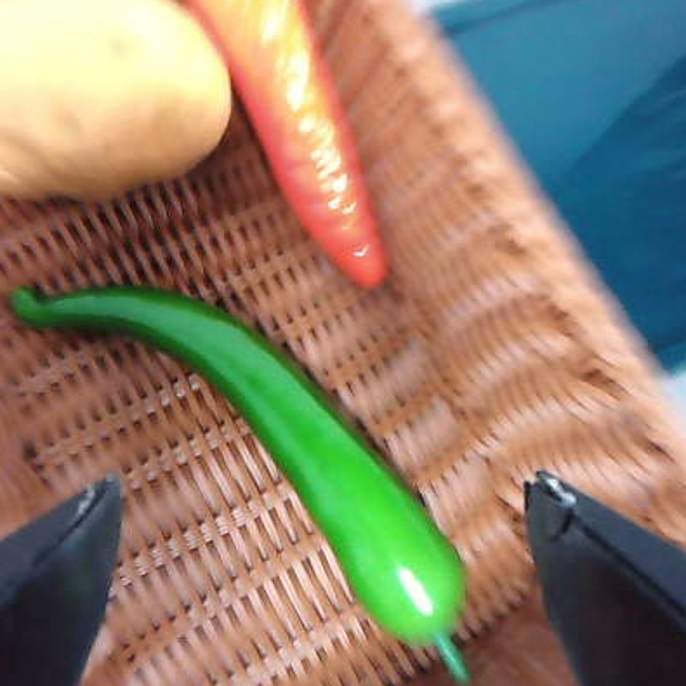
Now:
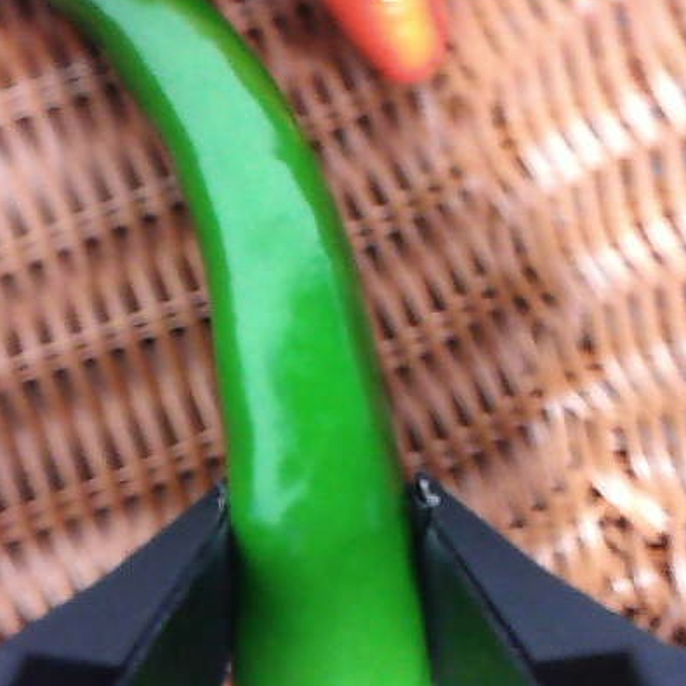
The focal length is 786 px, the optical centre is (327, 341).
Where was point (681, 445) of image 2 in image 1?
[533, 460]
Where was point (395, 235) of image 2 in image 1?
[370, 367]
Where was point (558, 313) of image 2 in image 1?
[463, 400]
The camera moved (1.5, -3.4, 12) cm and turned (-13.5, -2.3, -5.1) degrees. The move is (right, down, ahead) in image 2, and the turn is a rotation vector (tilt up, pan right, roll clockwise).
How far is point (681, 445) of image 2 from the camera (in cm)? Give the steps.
Same point in image 1: (533, 460)
Lens distortion: small
With the camera's turn undone = (533, 460) rotated by (13.5, 2.3, 5.1) degrees = (562, 294)
Disparity in y = 294 - 445 = -151 px
Pixels from centre = 294 - 341 = -47 px
Depth = (focal length * move down - pixels from centre * move ahead) / disparity = (786 * (-3.4) - (-47) * 12) / (-151) = (-2672.4 - (-564)) / (-151) = -2108.4 / (-151) = 14.0 cm
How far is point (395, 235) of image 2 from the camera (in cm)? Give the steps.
Same point in image 1: (370, 367)
Lens distortion: small
With the camera's turn undone = (370, 367) rotated by (13.5, 2.3, 5.1) degrees = (409, 185)
Disparity in y = 185 - 235 = -50 px
Pixels from centre = 185 - 341 = -156 px
Depth = (focal length * move down - pixels from centre * move ahead) / disparity = (786 * (-3.4) - (-156) * 12) / (-50) = (-2672.4 - (-1872)) / (-50) = -800.4 / (-50) = 16.0 cm
